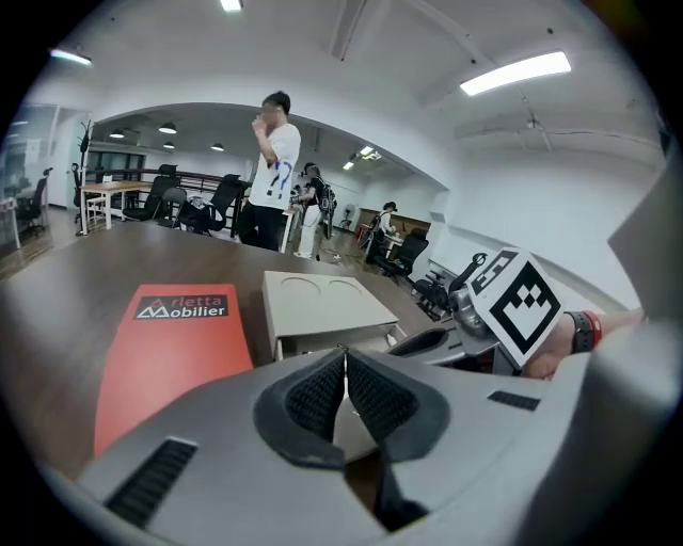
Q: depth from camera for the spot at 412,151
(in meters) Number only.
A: 2.02
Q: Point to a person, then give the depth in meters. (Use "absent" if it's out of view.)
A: 272,176, 1.05 meters
